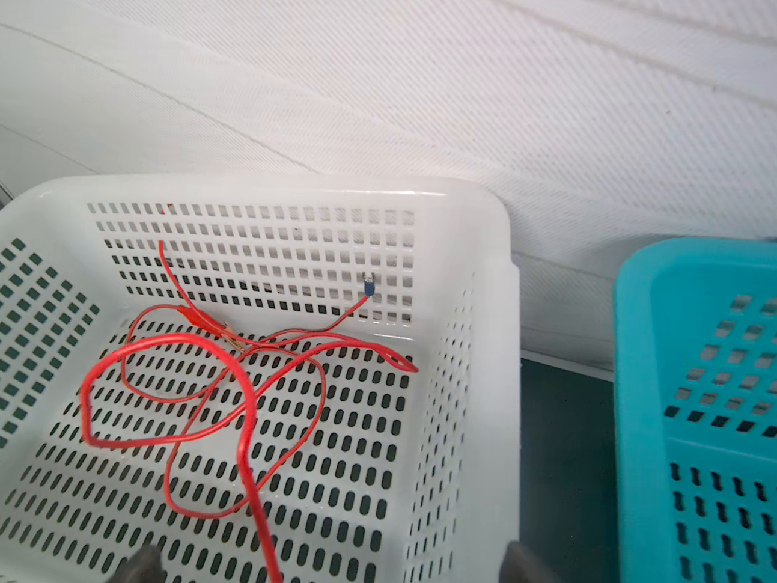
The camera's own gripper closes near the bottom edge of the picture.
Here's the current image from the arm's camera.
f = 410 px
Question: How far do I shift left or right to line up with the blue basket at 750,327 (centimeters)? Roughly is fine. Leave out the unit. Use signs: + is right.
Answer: +19

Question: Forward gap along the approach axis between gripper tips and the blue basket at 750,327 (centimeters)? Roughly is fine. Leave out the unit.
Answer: 10

